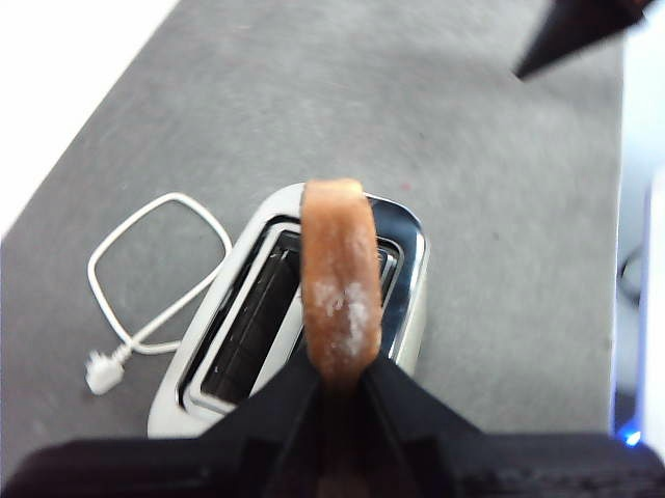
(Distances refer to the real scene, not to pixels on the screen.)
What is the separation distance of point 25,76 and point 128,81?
0.165 metres

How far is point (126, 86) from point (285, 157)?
33.7cm

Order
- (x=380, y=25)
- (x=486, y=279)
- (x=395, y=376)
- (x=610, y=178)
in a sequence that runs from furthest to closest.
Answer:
(x=380, y=25) → (x=610, y=178) → (x=486, y=279) → (x=395, y=376)

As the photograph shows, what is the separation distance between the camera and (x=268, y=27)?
0.824 metres

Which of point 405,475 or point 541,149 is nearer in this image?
point 405,475

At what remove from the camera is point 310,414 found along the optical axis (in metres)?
0.095

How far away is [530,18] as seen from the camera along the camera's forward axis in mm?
737

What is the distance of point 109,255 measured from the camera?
628 millimetres

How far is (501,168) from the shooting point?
1.985ft

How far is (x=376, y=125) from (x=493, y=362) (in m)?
0.365

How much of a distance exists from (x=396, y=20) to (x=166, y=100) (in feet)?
1.306

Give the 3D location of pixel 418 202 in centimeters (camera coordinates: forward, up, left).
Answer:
(59.8, 6.0, -9.9)

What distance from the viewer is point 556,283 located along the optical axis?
51.8cm

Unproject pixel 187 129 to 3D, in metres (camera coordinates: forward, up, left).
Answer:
(0.725, 0.185, 0.234)

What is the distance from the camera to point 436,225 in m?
0.577

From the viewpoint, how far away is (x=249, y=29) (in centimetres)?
82.7

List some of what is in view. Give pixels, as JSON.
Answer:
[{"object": "white power cord", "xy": [156, 272]}]

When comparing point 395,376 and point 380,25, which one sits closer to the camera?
point 395,376
